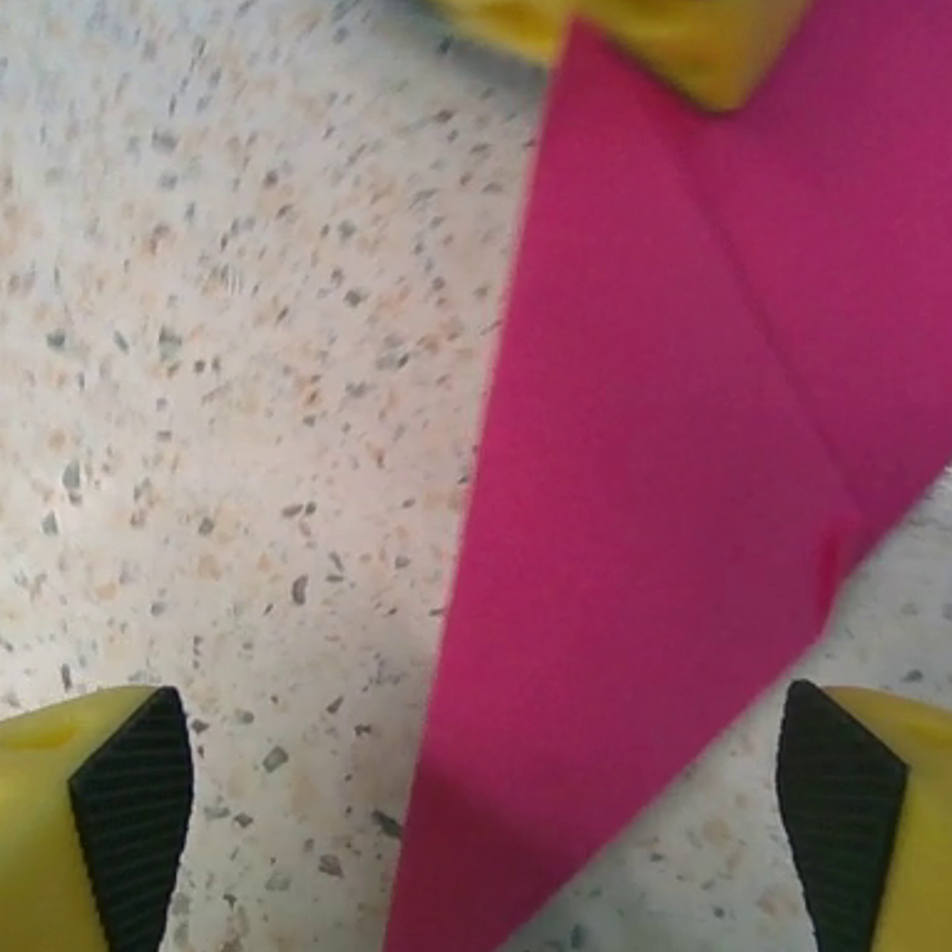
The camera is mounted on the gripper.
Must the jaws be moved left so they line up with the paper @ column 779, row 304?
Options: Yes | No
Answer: No
